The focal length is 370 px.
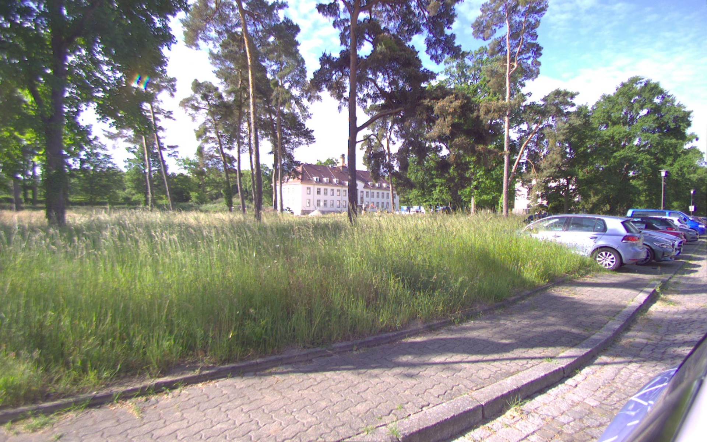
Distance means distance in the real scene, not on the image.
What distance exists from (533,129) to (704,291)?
55.1 m

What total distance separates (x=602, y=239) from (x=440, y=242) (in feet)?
18.9

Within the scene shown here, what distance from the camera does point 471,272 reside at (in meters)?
6.23

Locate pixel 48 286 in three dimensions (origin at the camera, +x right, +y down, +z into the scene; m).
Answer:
(-3.02, 0.67, 3.68)

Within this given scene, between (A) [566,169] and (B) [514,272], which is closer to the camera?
(B) [514,272]

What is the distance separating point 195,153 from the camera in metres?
52.1

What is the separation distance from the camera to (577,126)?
54.2 m

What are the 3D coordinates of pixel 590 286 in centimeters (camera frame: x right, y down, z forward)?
(456, 127, 691)

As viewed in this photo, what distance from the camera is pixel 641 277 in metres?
8.01

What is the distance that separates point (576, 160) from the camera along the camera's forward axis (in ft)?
213

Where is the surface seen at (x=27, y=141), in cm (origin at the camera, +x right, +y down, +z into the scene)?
(-1326, -298, 1510)

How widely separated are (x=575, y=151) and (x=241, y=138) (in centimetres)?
5562

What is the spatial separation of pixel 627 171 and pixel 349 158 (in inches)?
2958

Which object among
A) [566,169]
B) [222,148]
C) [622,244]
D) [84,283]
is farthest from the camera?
[566,169]

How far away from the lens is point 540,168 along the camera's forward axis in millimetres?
56979

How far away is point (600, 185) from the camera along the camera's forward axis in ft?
205

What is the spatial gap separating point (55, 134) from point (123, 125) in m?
3.53

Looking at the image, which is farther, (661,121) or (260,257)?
(661,121)

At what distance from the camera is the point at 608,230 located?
32.1 feet

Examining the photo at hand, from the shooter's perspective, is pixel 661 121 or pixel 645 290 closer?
pixel 645 290

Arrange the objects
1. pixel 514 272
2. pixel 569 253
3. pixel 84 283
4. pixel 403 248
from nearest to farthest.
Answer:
pixel 84 283 → pixel 403 248 → pixel 514 272 → pixel 569 253

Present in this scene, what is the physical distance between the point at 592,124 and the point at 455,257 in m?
69.7

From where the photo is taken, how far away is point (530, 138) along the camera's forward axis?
55.1 meters
